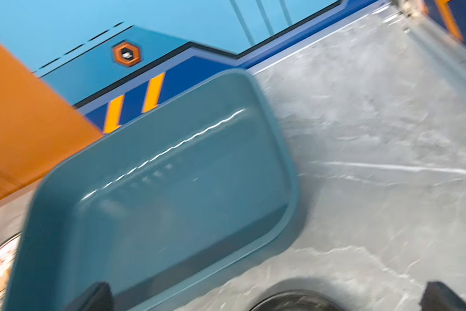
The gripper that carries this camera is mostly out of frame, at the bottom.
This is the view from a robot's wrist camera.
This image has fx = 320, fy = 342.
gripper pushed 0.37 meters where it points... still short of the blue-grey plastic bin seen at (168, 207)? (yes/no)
No
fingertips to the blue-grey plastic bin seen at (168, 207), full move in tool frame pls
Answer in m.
0.127 meters left; 0.203 meters down; 0.267 meters forward
